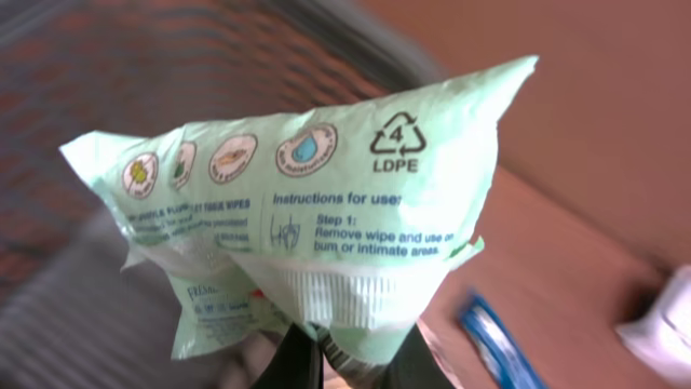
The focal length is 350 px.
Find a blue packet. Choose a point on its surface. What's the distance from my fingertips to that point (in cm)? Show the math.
Where the fingertips would meet: at (343, 319), depth ~ 9.5 cm
Blue packet: at (510, 367), depth ~ 45.3 cm
Forward = object depth - fingertip depth = 45.3 - 9.5 = 35.8 cm
Right of the fingertips ~ 21.4 cm
Down from the fingertips ~ 19.2 cm
Straight-line distance = sqrt(forward**2 + right**2 + down**2) = sqrt(35.8**2 + 21.4**2 + 19.2**2) = 45.9 cm
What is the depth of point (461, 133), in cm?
6.1
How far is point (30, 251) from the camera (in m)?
0.396
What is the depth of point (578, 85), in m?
0.443
